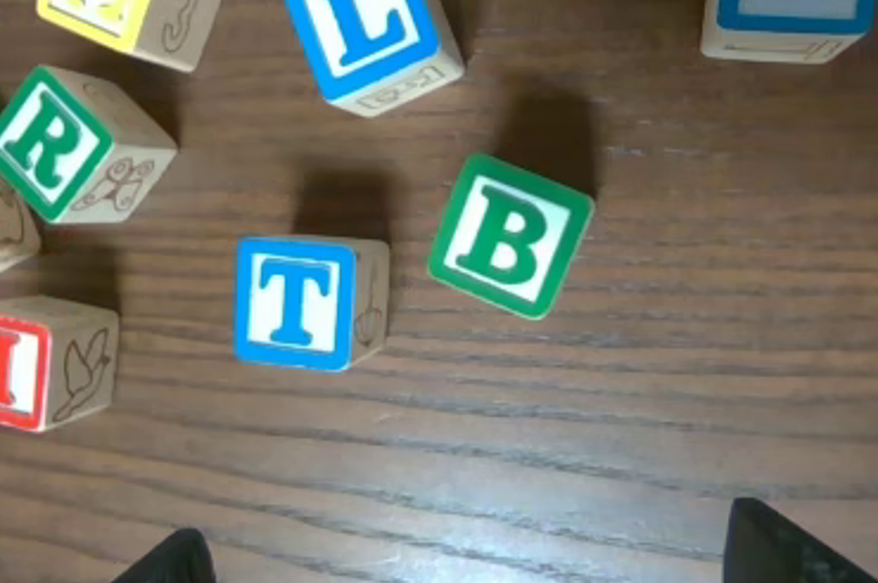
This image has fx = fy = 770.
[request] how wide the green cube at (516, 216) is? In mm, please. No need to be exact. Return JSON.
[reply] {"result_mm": 30}
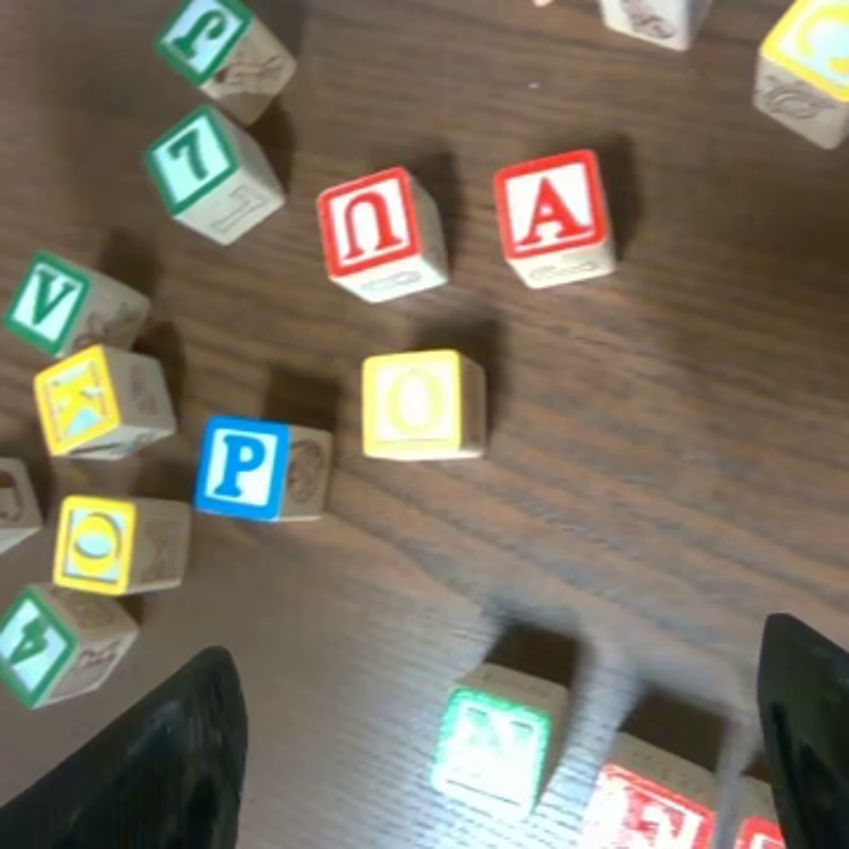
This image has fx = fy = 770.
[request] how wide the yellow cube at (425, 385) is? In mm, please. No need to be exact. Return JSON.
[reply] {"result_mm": 36}
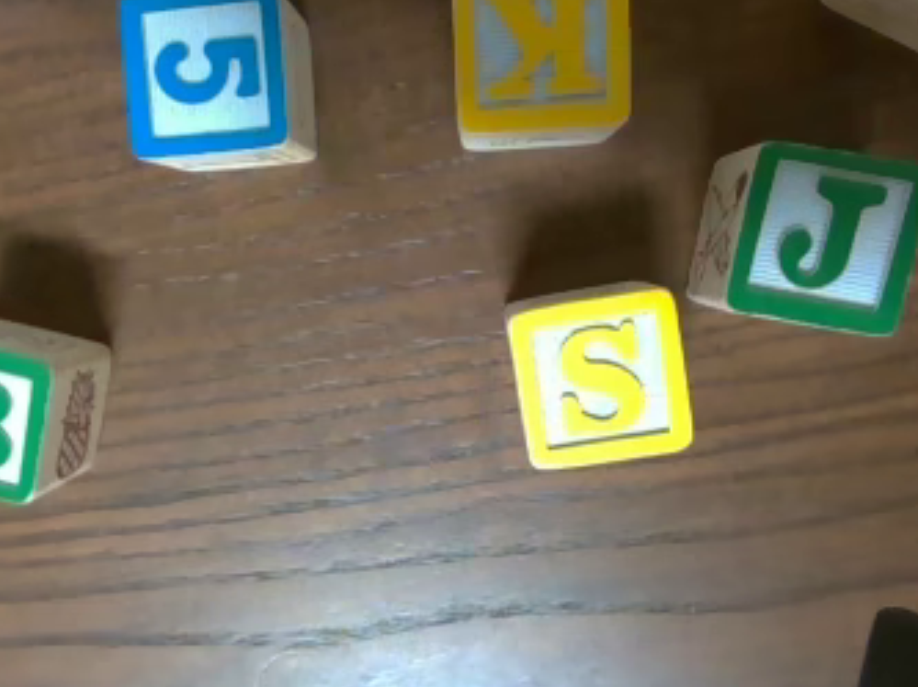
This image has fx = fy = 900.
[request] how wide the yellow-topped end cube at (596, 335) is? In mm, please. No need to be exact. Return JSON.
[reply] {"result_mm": 29}
